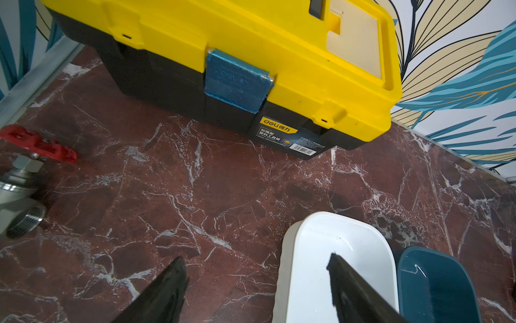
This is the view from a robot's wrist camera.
The lateral shift required before the jaws line up with the red handle at x=65, y=151 is 8.6 inches left.
The red handle at x=65, y=151 lies ahead of the gripper tips, along the gripper axis, by 4.9 inches.
The TCP, moving up or down in the tool frame to center on the red handle at x=65, y=151, needs to go 0.2 inches up.
